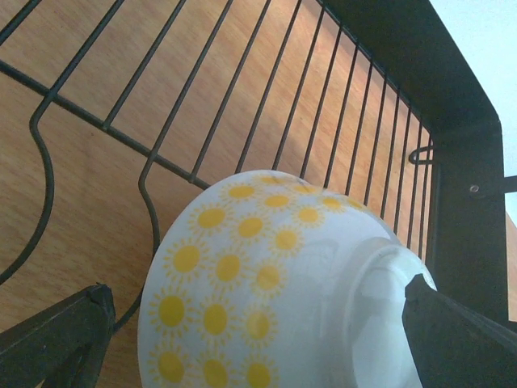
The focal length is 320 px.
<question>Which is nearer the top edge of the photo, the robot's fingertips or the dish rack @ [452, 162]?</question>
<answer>The dish rack @ [452, 162] is nearer the top of the photo than the robot's fingertips.</answer>
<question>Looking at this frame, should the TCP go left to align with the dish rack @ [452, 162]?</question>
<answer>no</answer>
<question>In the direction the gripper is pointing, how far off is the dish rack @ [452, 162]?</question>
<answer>Close to 7 in.</answer>
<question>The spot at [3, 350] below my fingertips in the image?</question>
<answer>Yes.</answer>
